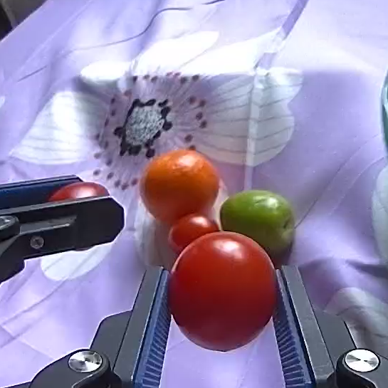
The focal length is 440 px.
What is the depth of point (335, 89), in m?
0.26
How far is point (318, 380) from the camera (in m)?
0.07
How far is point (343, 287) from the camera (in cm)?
16.8
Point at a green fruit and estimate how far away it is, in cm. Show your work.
Position in the image: (257, 218)
Endpoints: (228, 197), (293, 239)
Span in the image = √((293 − 228)² + (239 − 197)²) = 77 px
True span ≈ 4.0 cm
Distance = focal length × true span / span in the image = 440 × 4.0 / 77 = 22.9 cm
